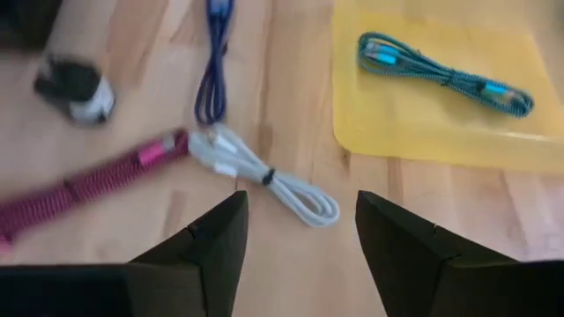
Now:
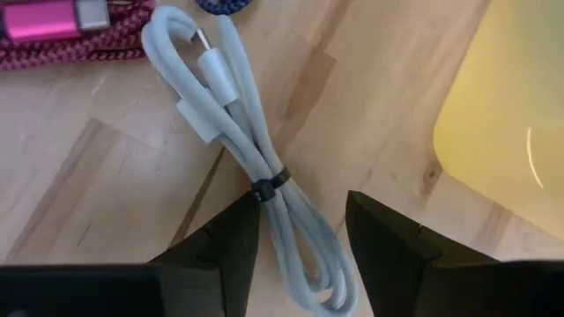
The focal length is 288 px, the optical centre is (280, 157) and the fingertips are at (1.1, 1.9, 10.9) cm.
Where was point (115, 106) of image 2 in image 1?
[181, 181]
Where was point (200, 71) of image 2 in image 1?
[216, 147]
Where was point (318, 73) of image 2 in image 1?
[266, 132]
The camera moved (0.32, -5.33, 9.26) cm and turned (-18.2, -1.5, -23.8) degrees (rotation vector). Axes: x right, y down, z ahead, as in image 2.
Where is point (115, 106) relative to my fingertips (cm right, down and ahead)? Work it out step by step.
Same point in image 1: (181, 181)
Lens distortion: small
Without the rotation = (181, 181) rotated by (18.2, 1.5, 23.8) degrees = (203, 48)
Disparity in x = 203 - 115 = 88 px
Pixels from centre = 203 - 280 = -77 px
Depth = (focal length * move right - pixels from centre * move ahead) / disparity = (288 * 0.32 - (-77) * 9.26) / 88 = (92.16 - (-713.02)) / 88 = 805.18 / 88 = 9.1 cm
Right of the camera = (x - centre x) * depth / focal length = (115 - 280) * 9.1 / 288 = -5.2 cm
Down from the camera = (y - centre y) * depth / focal length = (106 - 157) * 9.1 / 288 = -1.6 cm
From the fingertips = (right, down, depth) - fingertips = (-5.2, -1.6, 9.1) - (1.1, 1.9, 10.9) = (-6.3, -3.5, -1.8) cm
Between the fingers? no
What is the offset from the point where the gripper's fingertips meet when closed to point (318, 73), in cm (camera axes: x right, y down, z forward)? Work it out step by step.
Same point in image 1: (266, 132)
Lens distortion: small
Without the rotation = (266, 132) rotated by (18.2, 1.5, 23.8) degrees = (305, 34)
Disparity in y = 34 - 73 = -39 px
Pixels from centre = 34 - 157 = -123 px
Depth = (focal length * move down - pixels from centre * move ahead) / disparity = (288 * (-5.33) - (-123) * 9.26) / (-39) = (-1535.04 - (-1138.98)) / (-39) = -396.06 / (-39) = 10.2 cm
Right of the camera = (x - centre x) * depth / focal length = (318 - 280) * 10.2 / 288 = 1.3 cm
Down from the camera = (y - centre y) * depth / focal length = (73 - 157) * 10.2 / 288 = -3.0 cm
From the fingertips = (right, down, depth) - fingertips = (1.3, -3.0, 10.2) - (1.1, 1.9, 10.9) = (0.2, -4.9, -0.7) cm
Between the fingers? no
